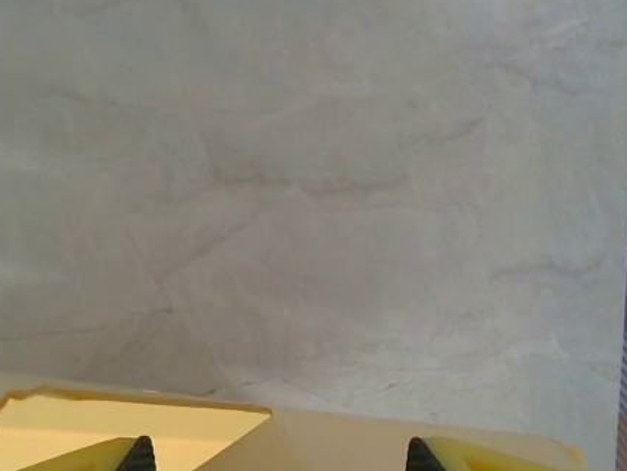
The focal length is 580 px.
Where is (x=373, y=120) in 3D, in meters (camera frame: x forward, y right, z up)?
(0.408, 0.041, 0.080)

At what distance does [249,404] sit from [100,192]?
0.488 feet

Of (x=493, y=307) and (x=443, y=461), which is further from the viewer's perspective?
(x=493, y=307)

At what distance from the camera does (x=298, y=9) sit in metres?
0.375

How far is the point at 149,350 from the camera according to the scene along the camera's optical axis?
0.306 m

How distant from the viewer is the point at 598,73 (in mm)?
580

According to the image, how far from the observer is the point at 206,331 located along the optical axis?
1.072 feet

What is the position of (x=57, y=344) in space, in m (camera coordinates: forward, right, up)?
(0.278, -0.128, -0.055)

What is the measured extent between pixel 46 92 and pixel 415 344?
29.3 centimetres

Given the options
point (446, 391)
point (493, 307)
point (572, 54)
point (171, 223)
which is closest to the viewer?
point (171, 223)

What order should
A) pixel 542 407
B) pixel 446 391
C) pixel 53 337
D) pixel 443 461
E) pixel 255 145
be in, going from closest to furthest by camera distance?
pixel 443 461, pixel 53 337, pixel 255 145, pixel 446 391, pixel 542 407

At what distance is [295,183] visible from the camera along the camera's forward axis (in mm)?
368

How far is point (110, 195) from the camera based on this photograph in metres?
0.298

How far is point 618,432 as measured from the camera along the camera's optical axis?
2.117 ft

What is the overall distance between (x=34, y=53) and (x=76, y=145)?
0.161ft

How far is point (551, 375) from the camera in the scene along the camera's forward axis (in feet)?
1.691

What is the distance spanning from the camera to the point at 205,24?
0.336 metres

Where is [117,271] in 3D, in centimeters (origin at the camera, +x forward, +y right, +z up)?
(29.9, -10.4, -1.9)

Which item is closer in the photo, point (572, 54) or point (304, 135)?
point (304, 135)

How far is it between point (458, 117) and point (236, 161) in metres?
0.202

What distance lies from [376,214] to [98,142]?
0.194m

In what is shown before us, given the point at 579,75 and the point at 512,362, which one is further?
the point at 579,75

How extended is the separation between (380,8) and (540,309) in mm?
286
